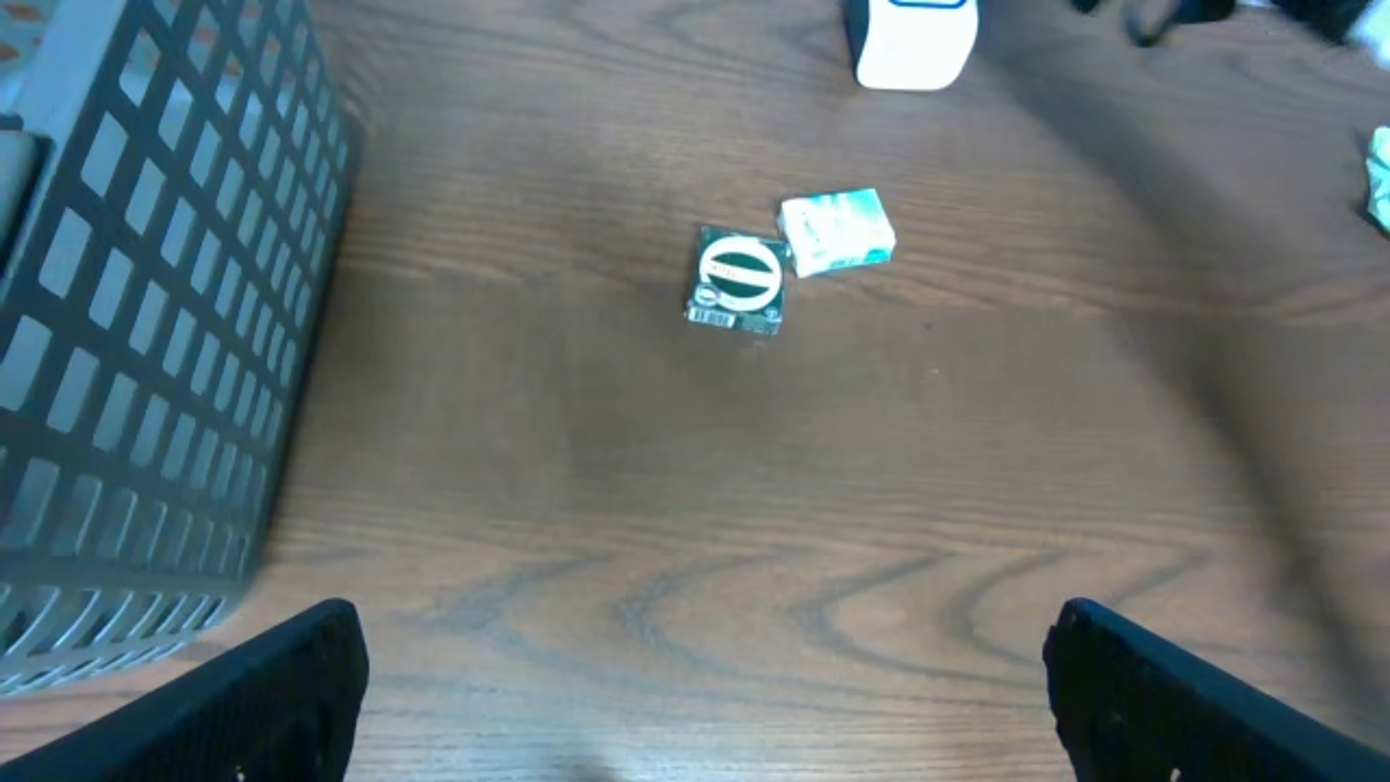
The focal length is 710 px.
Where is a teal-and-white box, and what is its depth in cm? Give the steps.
Location: (837, 229)
Endpoints: (788, 239), (888, 222)
Size in the image = sqrt((888 - 788)^2 + (239 - 222)^2) = 101 px
Physical size ≈ 7.4 cm
Depth = focal length * physical size / size in the image = 710 * 7.4 / 101 = 52.0 cm
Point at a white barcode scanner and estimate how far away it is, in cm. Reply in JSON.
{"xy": [908, 33], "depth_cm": 53.7}
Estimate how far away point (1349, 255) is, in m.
0.591
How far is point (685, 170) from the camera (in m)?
0.529
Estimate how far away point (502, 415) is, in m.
0.448
